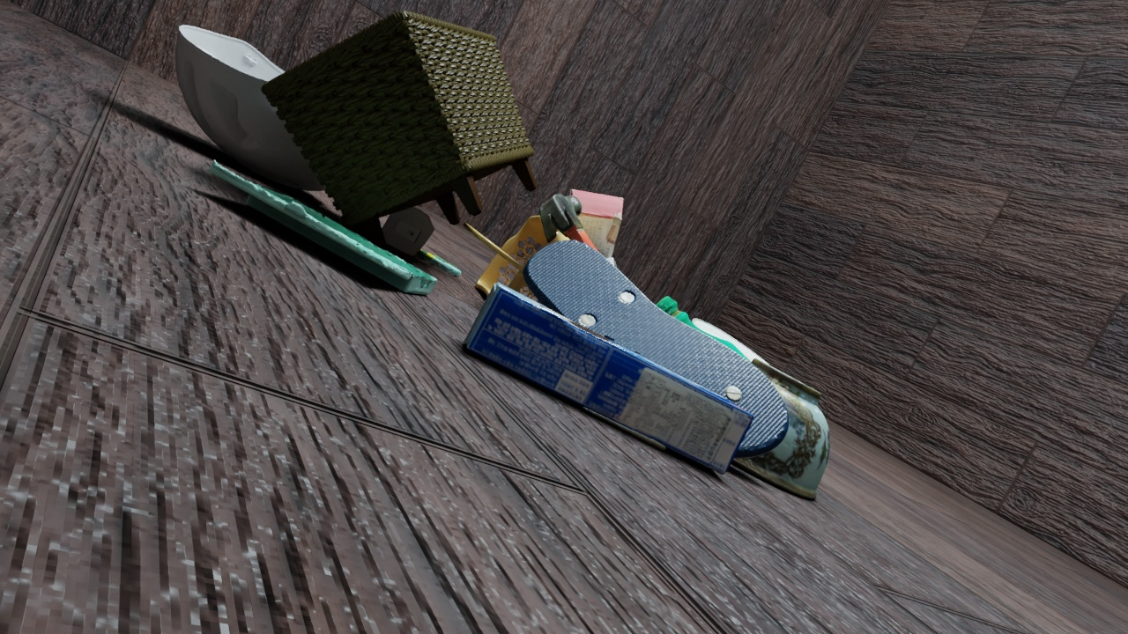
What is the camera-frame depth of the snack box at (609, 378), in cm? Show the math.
Edges: (477, 314), (738, 443)
True size parallel to the image plane: about 22.8 cm
Apparent size = sqrt((738 - 477)^2 + (443 - 314)^2) = 291 px
Focal length: about 810 px
Depth = focal length * true size / apparent size = 810 * 22.8 / 291 = 63.5 cm
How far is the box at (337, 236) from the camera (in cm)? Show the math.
Edges: (210, 168), (431, 291)
True size parallel to the image plane: about 23.1 cm
Apparent size = sqrt((431 - 210)^2 + (291 - 168)^2) = 253 px
Depth = focal length * true size / apparent size = 810 * 23.1 / 253 = 74.0 cm
